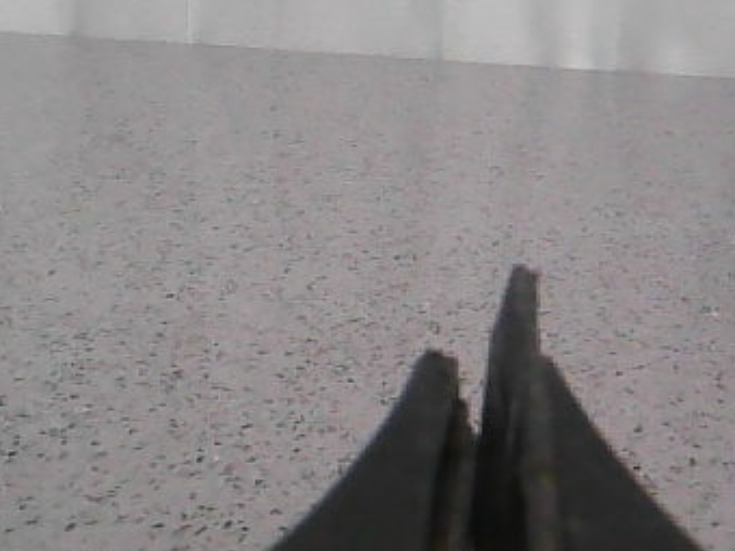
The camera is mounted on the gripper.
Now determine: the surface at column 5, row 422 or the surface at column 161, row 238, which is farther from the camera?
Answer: the surface at column 161, row 238
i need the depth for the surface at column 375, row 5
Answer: 74.1 cm
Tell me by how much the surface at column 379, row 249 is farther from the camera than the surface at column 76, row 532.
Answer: 15.9 cm
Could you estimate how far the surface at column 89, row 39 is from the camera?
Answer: 76.6 cm
